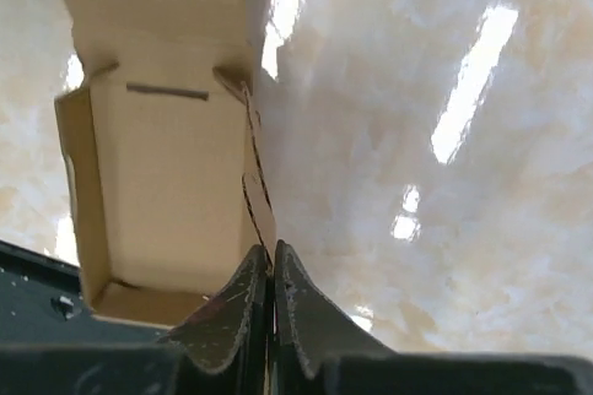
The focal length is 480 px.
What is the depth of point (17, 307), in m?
0.31
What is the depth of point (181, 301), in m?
0.28
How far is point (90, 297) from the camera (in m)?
0.27
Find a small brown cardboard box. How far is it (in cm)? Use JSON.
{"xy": [157, 128], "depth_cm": 23.8}
